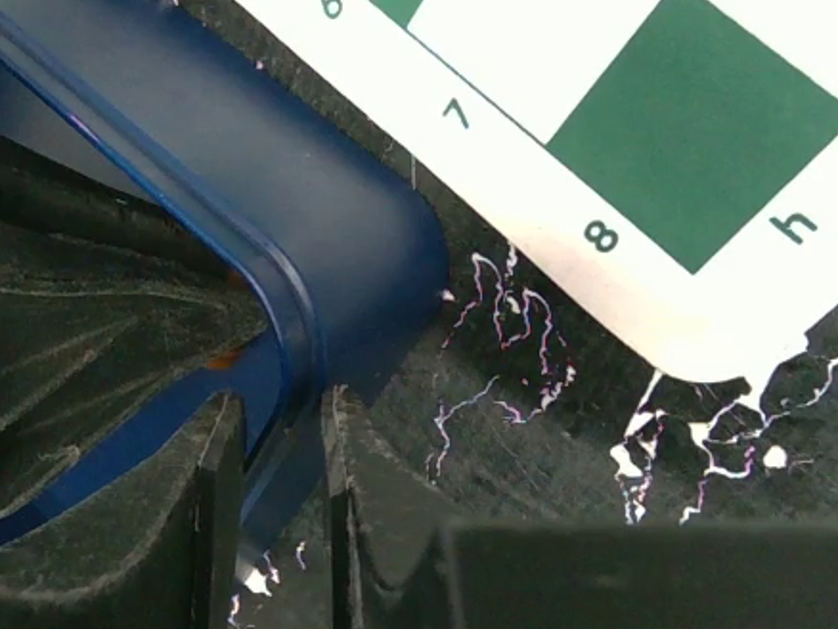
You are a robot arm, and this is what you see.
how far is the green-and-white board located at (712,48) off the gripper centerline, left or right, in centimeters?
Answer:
7.5 centimeters to the right.
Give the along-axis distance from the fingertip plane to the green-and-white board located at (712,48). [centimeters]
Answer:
~4.1 centimeters.
